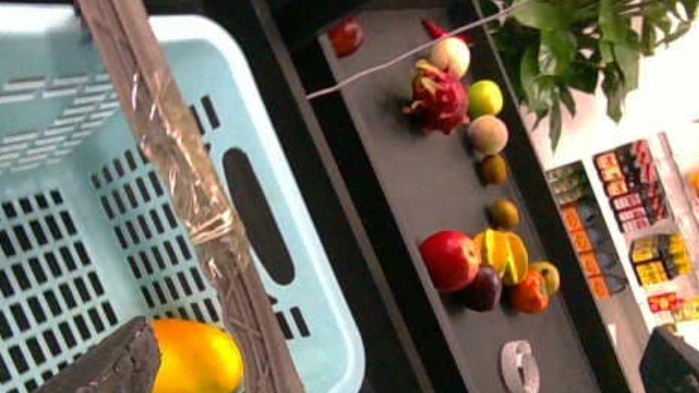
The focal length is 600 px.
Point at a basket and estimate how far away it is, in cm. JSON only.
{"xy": [23, 227], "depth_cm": 47.4}
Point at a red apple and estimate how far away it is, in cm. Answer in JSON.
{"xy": [449, 252], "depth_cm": 94.6}
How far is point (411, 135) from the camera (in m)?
1.107
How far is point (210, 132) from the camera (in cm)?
46.3
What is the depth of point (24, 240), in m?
0.474
